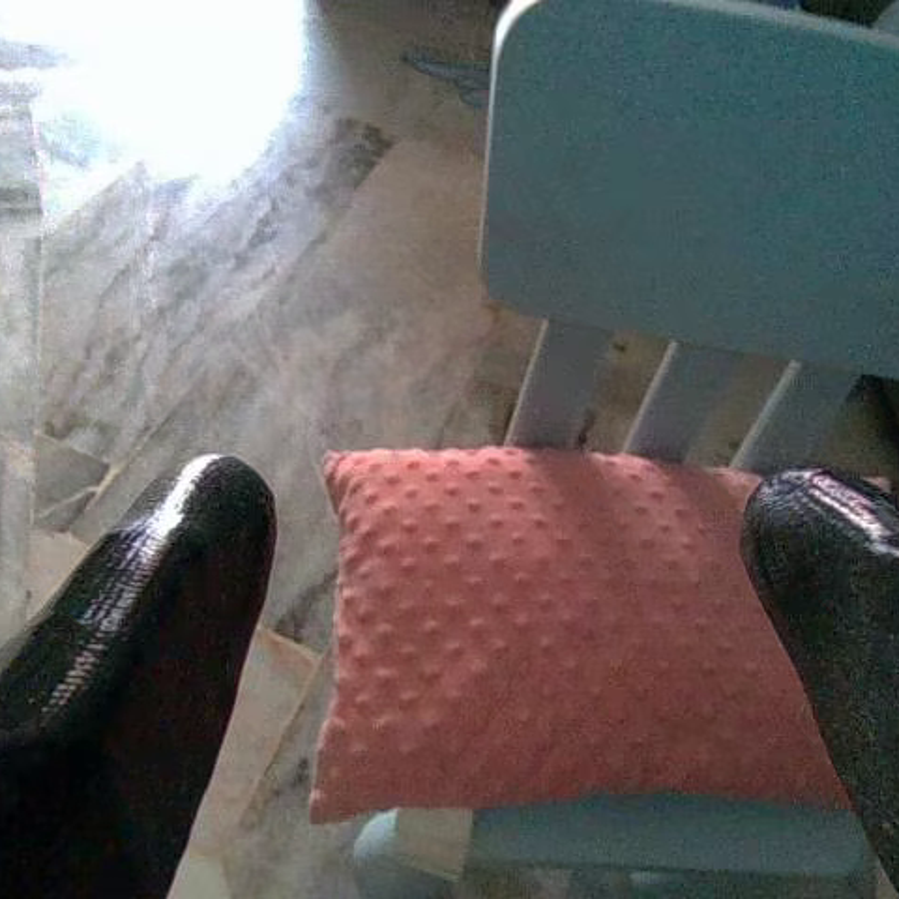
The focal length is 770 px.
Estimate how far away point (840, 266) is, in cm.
45.1
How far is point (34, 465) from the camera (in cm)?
85.4
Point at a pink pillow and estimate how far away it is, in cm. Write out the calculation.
Pixel: (553, 628)
Edges: (568, 453), (578, 795)
Size in the image = sqrt((578 - 568)^2 + (795 - 453)^2) = 342 px
Real size ≈ 22.0 cm
Distance = focal length * real size / size in the image = 770 * 22.0 / 342 = 49.5 cm
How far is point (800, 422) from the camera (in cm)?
55.1
